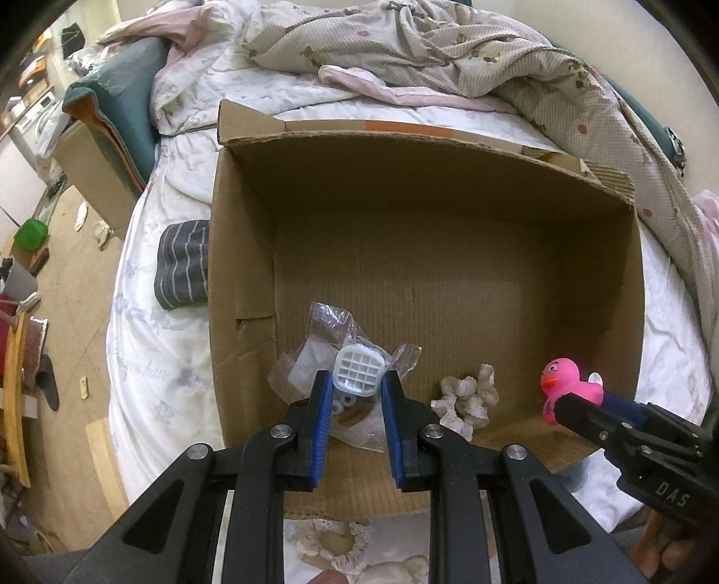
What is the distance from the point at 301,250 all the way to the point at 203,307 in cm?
11.5

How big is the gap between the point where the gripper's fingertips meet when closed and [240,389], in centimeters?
5.8

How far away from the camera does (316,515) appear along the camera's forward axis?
10.8cm

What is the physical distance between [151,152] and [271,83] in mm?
296

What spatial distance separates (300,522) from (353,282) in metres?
0.200

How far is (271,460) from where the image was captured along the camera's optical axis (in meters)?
0.064

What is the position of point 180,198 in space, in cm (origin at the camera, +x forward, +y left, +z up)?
(29.0, 23.1, 14.1)

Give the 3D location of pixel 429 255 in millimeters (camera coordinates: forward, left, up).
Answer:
(213, -58, 40)

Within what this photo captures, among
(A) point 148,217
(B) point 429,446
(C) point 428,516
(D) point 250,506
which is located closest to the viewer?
(D) point 250,506

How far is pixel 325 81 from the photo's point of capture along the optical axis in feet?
1.356

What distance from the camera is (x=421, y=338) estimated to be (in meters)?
0.212

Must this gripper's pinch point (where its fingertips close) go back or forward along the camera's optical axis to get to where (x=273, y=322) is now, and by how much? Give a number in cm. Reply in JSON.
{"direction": "forward", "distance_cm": 7.2}

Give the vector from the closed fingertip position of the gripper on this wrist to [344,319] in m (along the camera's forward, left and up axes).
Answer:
(0.004, 0.006, 0.028)

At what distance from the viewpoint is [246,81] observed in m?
0.446

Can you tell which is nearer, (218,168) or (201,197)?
(218,168)

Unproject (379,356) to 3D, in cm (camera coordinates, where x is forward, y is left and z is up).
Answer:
(12.3, -1.0, -2.3)

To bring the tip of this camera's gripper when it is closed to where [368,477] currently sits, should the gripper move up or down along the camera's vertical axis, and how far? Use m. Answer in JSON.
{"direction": "down", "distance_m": 0.070}

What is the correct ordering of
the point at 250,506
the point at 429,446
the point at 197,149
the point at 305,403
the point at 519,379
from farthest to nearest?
the point at 197,149 → the point at 519,379 → the point at 305,403 → the point at 429,446 → the point at 250,506

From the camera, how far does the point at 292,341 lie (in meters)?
0.206

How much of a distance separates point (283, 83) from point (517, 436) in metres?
0.692

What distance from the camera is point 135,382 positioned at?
0.654 ft

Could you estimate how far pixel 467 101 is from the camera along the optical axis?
0.428 meters

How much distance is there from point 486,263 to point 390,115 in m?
0.378

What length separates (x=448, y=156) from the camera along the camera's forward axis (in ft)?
0.393

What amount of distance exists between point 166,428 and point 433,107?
642 millimetres

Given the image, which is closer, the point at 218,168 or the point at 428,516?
the point at 218,168
